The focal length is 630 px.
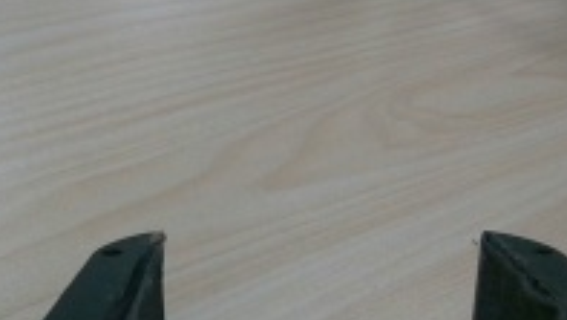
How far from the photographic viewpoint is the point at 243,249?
185 mm

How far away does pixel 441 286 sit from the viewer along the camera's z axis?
0.617ft

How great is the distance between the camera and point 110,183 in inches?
7.76

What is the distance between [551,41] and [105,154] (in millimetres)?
250

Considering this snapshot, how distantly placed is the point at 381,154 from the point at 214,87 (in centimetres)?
7.0

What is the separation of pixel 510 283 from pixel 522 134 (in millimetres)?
189

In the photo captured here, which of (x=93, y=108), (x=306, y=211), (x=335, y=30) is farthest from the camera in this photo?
(x=335, y=30)

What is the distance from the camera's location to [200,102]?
0.241 meters

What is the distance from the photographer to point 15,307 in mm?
154

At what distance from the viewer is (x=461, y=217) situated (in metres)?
0.216

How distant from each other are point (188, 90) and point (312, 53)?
67 millimetres

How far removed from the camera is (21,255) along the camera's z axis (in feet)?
0.551

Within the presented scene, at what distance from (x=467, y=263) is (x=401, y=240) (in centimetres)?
2.2

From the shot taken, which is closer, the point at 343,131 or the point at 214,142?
the point at 214,142

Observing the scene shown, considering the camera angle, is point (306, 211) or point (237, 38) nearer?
point (306, 211)

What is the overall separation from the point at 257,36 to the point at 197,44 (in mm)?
30

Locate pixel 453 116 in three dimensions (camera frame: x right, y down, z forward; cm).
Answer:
(7.1, -1.7, 26.6)

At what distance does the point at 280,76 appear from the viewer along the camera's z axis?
26.5 centimetres

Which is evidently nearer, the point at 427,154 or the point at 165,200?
the point at 165,200

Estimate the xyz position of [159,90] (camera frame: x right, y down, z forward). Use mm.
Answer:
(-47, -26, 242)

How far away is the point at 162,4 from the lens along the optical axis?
295 millimetres

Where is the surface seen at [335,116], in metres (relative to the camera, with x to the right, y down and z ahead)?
(0.020, -0.016, 0.250)

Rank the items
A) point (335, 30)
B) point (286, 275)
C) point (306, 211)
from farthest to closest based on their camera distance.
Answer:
point (335, 30)
point (306, 211)
point (286, 275)
